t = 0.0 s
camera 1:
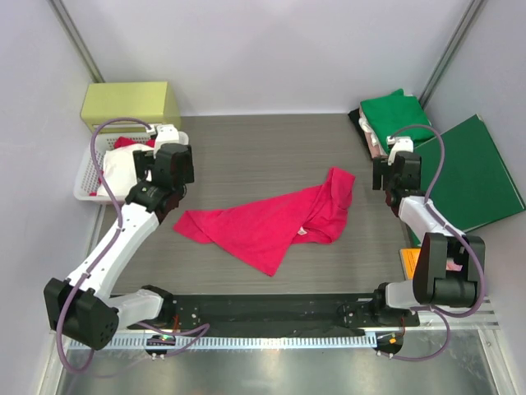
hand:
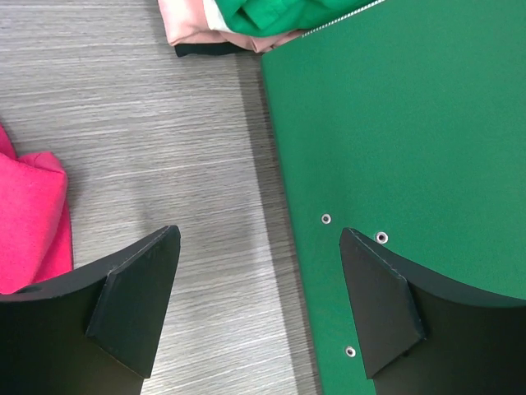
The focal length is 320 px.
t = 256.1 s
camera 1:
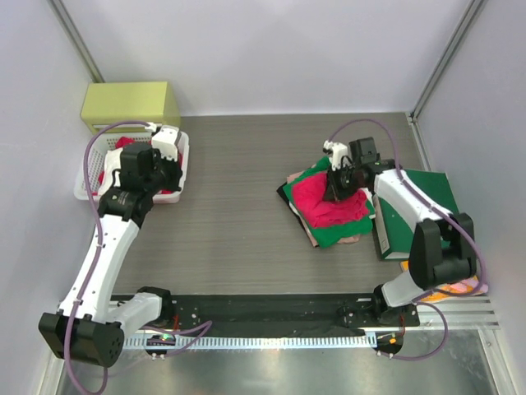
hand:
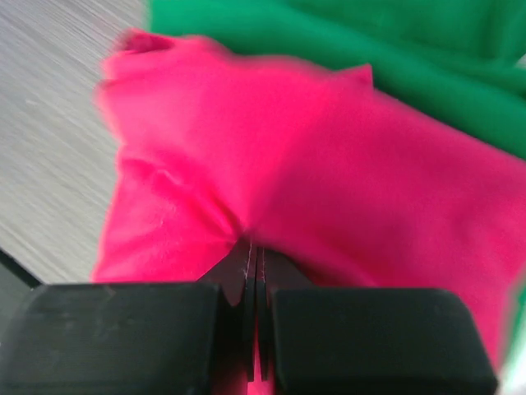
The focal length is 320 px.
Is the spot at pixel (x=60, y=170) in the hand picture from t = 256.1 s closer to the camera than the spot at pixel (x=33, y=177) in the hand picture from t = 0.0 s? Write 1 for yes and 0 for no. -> 0
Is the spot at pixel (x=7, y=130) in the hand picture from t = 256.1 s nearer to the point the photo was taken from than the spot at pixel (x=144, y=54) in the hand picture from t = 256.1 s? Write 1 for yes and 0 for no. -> 0
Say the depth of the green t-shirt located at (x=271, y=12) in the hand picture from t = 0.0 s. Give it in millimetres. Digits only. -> 175
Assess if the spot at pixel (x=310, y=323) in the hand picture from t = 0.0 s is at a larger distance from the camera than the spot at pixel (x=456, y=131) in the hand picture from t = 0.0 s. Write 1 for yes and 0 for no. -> 1
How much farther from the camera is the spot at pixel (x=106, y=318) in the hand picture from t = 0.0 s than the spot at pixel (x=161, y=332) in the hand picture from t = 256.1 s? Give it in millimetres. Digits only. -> 52
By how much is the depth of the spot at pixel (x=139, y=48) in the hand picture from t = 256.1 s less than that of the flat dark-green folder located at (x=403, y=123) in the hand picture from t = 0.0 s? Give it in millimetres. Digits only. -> 45
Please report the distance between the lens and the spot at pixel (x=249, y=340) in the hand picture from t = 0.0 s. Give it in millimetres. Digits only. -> 240
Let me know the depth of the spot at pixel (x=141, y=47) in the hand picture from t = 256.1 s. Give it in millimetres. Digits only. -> 126
